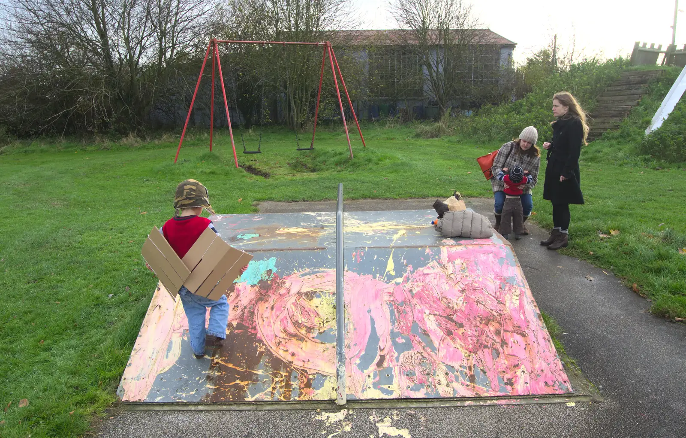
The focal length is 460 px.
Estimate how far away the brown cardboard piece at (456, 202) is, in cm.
494.5
